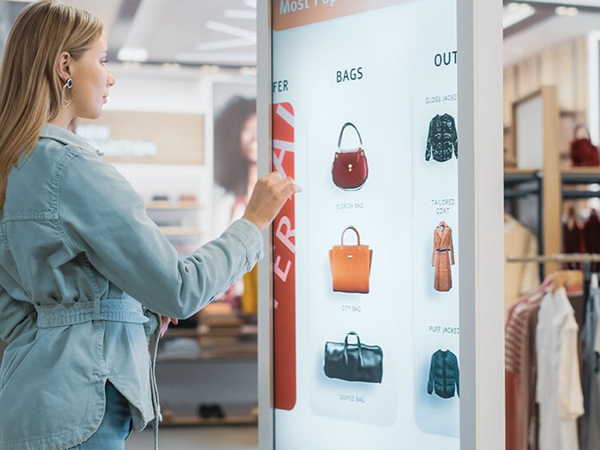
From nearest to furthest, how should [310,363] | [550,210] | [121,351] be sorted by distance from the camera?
[121,351]
[310,363]
[550,210]

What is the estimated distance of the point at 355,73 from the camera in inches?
71.0

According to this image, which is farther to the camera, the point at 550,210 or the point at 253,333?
the point at 253,333

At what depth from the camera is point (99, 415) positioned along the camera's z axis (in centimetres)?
139

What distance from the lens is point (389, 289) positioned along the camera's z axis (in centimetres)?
174

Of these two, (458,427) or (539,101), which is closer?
(458,427)

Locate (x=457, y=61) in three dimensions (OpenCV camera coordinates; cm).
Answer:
(32, -33, 156)

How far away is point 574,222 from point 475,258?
4068 mm

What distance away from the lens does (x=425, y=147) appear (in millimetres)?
1655

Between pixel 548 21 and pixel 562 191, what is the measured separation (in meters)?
2.78

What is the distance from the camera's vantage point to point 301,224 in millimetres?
1927

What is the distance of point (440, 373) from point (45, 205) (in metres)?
0.86

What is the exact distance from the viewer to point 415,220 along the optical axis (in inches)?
66.2

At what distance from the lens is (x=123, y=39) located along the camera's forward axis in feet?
23.6

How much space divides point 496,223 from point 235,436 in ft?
16.9

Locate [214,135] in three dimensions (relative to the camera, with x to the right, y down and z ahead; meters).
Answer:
(-0.79, -0.83, 7.34)

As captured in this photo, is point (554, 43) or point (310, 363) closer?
point (310, 363)

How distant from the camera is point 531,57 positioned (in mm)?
8040

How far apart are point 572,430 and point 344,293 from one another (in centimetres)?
206

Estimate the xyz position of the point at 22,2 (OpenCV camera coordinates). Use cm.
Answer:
(-226, -183, 659)

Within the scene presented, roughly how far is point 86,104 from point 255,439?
5.03 m

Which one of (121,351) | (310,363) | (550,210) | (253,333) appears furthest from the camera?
(253,333)

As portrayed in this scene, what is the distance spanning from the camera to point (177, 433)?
6447 mm
